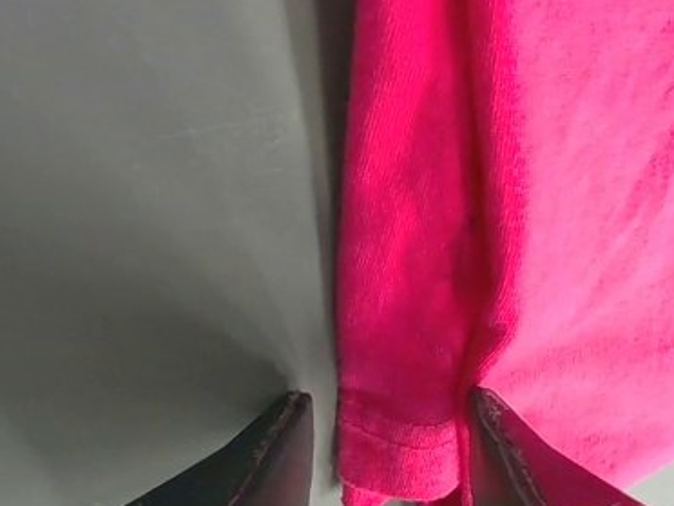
> distance from camera to the surface at (332, 427)?
15.9 cm.
> Could you estimate how far the surface at (337, 476) is from the camera?
16.1 cm.
> What is the true 3D distance from the surface at (332, 427) to the surface at (343, 164)?
6.2 cm.
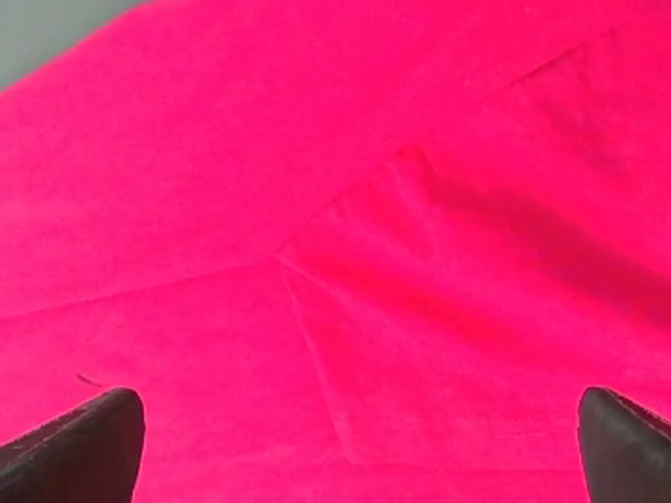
> distance from camera to the surface at (542, 19)?
23.5 cm.
> Could you estimate how far the surface at (311, 210) is from the camera?
30.0 cm.
> What is the true 3D distance from the surface at (311, 210) to the surface at (288, 38)?
6.6 cm.
